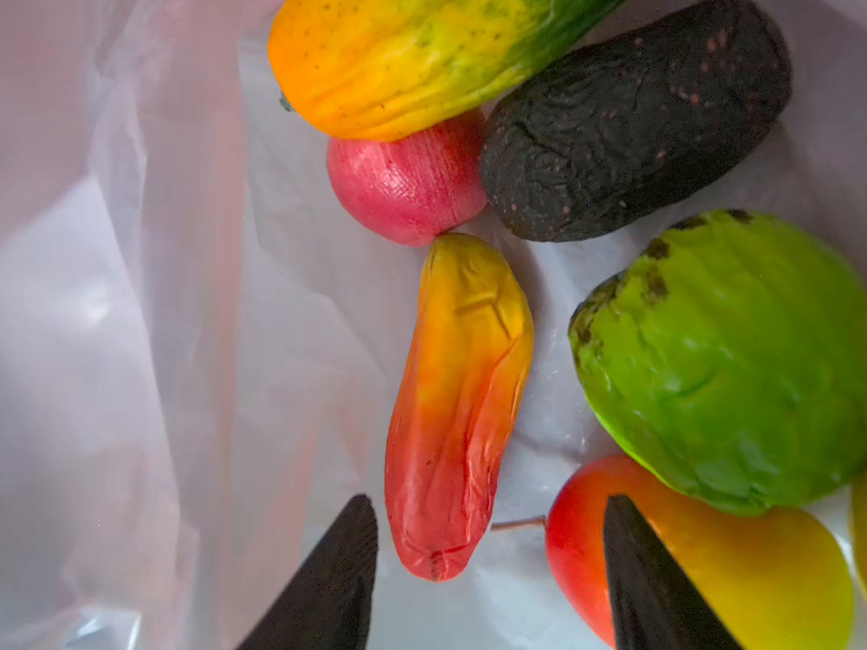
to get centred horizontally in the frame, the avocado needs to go left.
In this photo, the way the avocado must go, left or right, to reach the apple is left.
